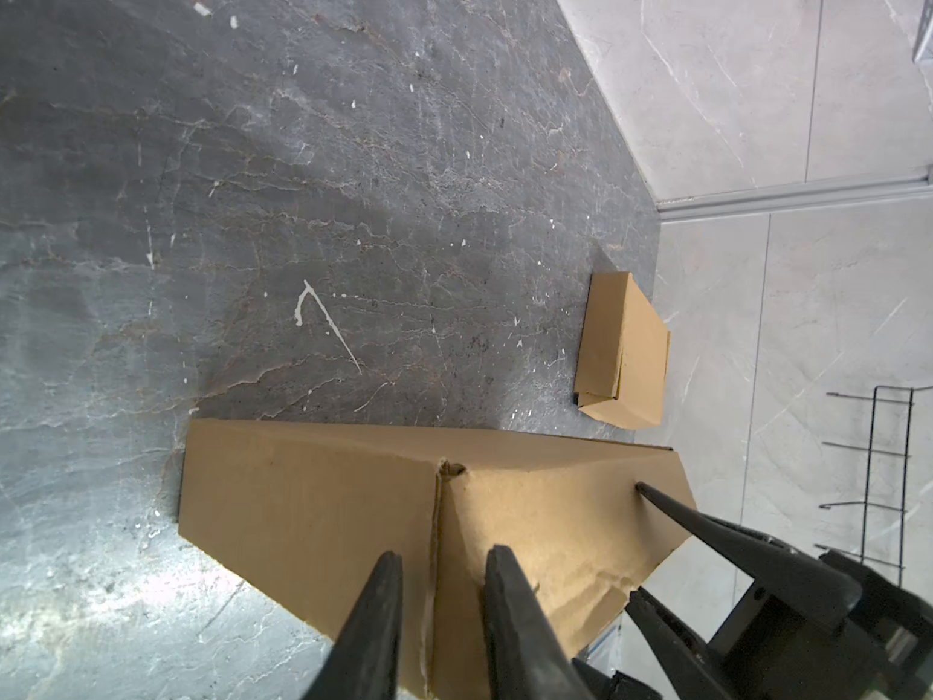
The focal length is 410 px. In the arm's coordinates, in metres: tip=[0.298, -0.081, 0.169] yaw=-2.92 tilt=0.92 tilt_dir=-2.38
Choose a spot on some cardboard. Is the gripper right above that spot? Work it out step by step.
Cardboard: at (301, 497)
Going straight down, the gripper lands at: (425, 569)
Gap right in the picture ≈ 0.000 m
Gap up in the picture ≈ 0.002 m
Picture right, in the arm's axes = (cos(yaw), sin(yaw)) = (cos(-2.92), sin(-2.92)) = (-0.976, -0.220)
Picture up, in the arm's axes = (-sin(yaw), cos(yaw)) = (0.220, -0.976)
Move = gap right × picture right + gap up × picture up = 0.000 × (-0.976, -0.220) + 0.002 × (0.220, -0.976) = (0.000, -0.002) m
Target = tip + move = (0.298, -0.081) + (0.000, -0.002) = (0.298, -0.083) m
Distance to move = √(0.000² + (-0.002)²) = 0.002 m
Lined up (within 0.02 m)? 0.002 < 0.02, so yes
